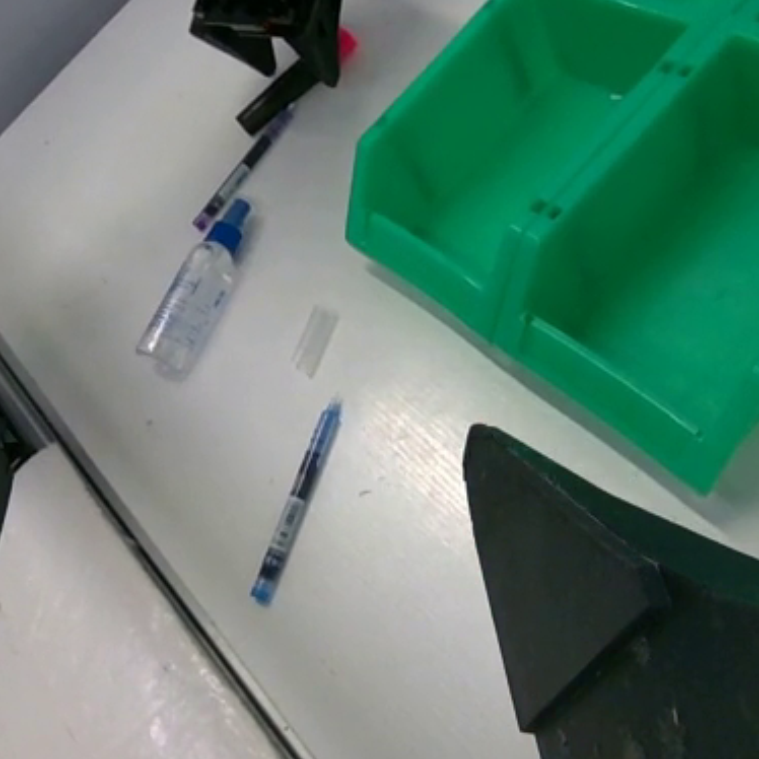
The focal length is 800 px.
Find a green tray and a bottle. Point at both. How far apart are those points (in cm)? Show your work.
Green tray: pixel (638, 177), depth ≈ 37.4 cm
Bottle: pixel (195, 299), depth ≈ 53.6 cm
Gap in the image plane ≈ 22.8 cm
Depth gap = 53.6 - 37.4 = 16.2 cm
Straight-line distance = √(gap in the image plane² + depth gap²) = √(22.8² + 16.2²) = 28.0 cm
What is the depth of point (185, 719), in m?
0.416
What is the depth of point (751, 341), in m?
0.367
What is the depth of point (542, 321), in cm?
37.7
